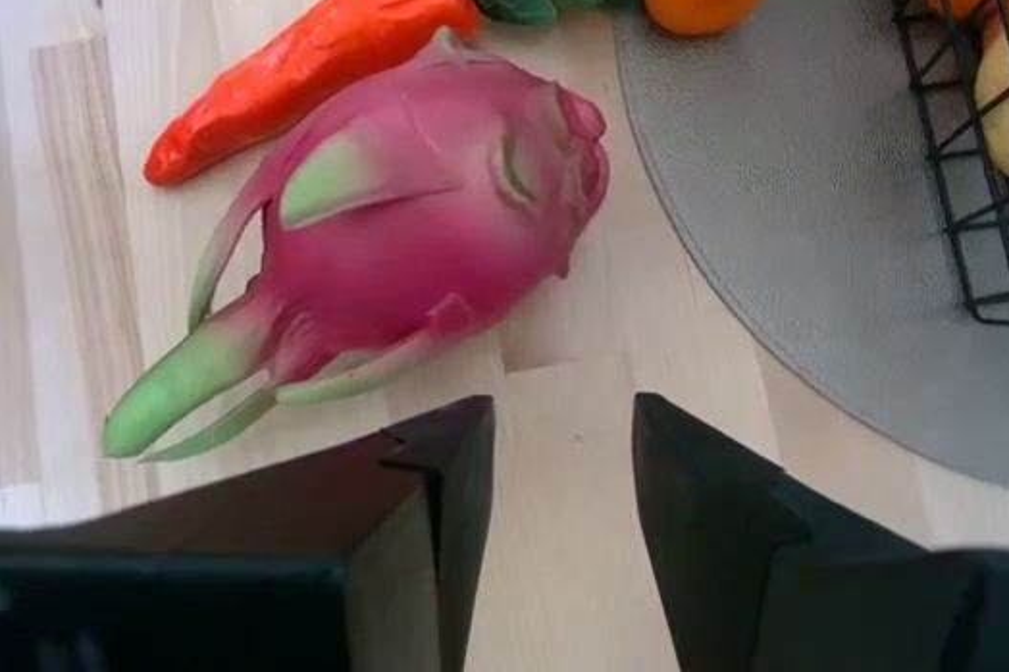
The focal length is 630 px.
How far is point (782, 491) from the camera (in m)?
0.07
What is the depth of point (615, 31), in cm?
25.1
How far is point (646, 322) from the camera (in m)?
0.24
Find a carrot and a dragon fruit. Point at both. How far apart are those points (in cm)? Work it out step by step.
Carrot: pixel (368, 25), depth ≈ 22.1 cm
Dragon fruit: pixel (424, 193), depth ≈ 15.3 cm
Gap in the image plane ≈ 7.9 cm
Depth gap = 22.1 − 15.3 = 6.8 cm
Distance = √(gap in the image plane² + depth gap²) = √(7.9² + 6.8²) = 10.4 cm
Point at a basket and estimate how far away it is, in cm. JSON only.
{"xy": [1002, 218], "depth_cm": 19.7}
